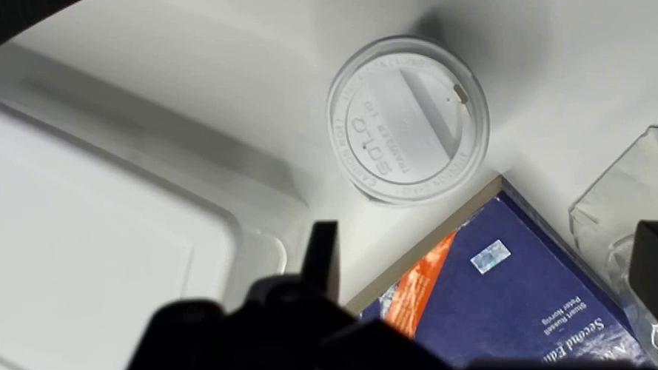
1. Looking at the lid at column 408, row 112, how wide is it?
3.3 inches
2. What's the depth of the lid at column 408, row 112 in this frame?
11.0 inches
